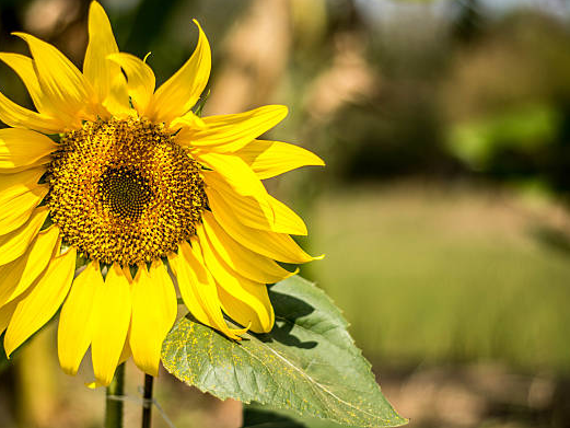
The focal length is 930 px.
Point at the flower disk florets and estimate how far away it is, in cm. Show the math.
Location: (124, 192)
Edge pixels: (49, 166), (199, 216)
Apparent size = √((199 − 49)² + (216 − 166)²) = 158 px
Actual size ≈ 7.4 cm
Depth = focal length × actual size / apparent size = 930 × 7.4 / 158 = 43.6 cm
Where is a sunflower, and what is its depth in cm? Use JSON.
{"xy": [119, 206], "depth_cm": 44.6}
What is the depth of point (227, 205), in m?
0.431
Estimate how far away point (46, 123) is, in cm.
41.7
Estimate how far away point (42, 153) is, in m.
0.426
